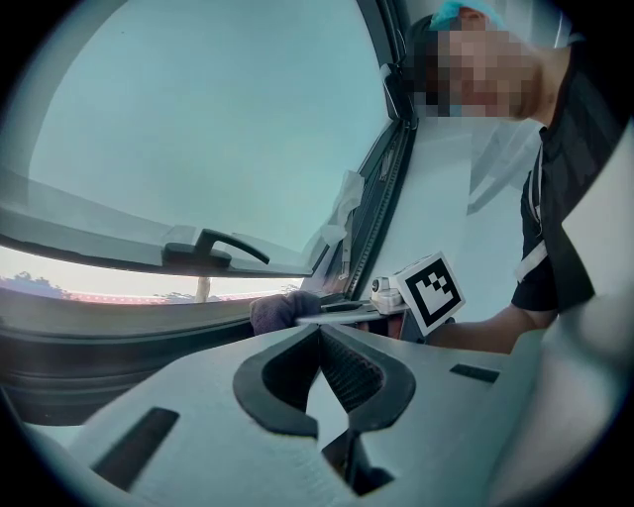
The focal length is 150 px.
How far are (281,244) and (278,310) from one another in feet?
0.919

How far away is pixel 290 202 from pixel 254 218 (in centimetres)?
10.4

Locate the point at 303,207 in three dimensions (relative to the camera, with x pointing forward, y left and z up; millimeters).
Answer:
(406, 37, 121)

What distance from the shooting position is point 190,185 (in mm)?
178

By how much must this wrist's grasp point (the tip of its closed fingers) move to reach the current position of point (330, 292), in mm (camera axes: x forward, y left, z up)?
(433, -42, -102)

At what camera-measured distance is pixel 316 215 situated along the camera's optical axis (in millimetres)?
469

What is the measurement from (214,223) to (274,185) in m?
0.146

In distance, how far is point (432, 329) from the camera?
0.110 m

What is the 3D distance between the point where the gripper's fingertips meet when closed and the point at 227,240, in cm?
20.4

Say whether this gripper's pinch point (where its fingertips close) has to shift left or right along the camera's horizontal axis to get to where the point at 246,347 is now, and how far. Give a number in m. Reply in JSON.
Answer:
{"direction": "left", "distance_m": 0.047}

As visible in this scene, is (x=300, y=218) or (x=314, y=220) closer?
(x=300, y=218)

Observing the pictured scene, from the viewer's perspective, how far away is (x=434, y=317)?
0.370 ft

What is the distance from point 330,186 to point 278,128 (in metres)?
0.245

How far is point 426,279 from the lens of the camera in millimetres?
125

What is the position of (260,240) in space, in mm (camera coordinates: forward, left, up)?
(346, 136, 26)

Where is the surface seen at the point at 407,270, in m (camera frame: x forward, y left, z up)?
(0.130, -0.087, -0.019)

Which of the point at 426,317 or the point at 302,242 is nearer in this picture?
the point at 426,317

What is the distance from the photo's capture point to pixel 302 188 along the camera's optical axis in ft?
1.209

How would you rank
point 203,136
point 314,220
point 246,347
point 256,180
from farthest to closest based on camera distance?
point 314,220, point 256,180, point 203,136, point 246,347

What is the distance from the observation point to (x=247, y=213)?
285mm

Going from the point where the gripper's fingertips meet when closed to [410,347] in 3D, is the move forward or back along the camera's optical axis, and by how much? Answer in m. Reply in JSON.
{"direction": "back", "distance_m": 0.043}

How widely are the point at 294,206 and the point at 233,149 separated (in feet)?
0.670

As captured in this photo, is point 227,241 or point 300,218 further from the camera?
point 300,218

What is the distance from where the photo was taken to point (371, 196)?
0.517 m

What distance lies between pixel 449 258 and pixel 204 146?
673mm

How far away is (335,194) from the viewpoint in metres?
0.488

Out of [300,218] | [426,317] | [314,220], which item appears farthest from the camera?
[314,220]
